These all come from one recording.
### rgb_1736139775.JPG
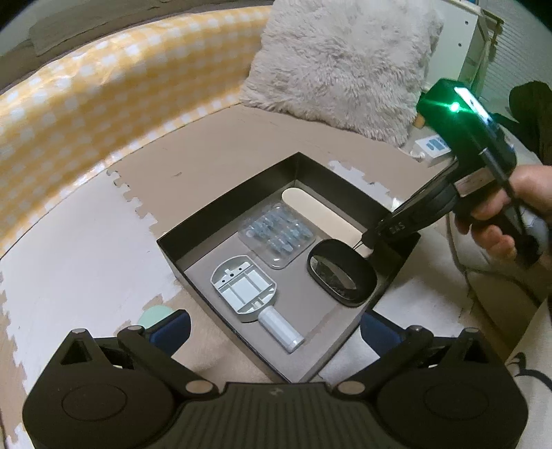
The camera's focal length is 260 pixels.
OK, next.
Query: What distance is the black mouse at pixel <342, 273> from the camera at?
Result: 9.9 inches
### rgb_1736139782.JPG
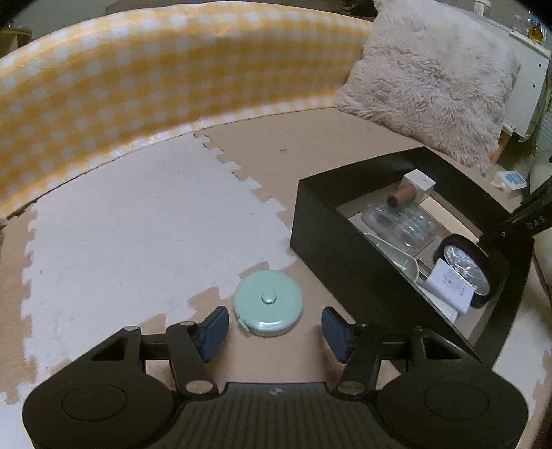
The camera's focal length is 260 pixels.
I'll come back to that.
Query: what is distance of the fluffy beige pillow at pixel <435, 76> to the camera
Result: 12.9 inches
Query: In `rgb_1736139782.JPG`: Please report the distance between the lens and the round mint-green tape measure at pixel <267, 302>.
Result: 6.9 inches
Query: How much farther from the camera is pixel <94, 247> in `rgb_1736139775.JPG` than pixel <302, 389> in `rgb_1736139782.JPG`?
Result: 9.0 inches
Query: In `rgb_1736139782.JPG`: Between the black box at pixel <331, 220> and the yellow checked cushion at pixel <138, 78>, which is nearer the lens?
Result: the black box
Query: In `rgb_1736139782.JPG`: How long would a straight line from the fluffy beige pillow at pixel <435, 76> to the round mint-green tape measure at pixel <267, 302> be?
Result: 19.6 inches
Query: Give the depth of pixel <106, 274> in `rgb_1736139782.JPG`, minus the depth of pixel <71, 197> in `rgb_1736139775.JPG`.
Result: -5.5 inches
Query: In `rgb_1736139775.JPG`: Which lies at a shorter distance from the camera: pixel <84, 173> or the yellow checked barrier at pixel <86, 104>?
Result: the yellow checked barrier at pixel <86, 104>
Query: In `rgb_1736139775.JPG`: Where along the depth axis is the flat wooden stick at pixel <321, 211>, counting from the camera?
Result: 12.4 inches
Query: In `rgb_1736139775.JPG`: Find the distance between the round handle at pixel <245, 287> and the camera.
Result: 10.0 inches
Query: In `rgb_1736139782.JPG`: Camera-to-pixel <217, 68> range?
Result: 12.1 inches
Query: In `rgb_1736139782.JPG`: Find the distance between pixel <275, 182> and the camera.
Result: 11.5 inches
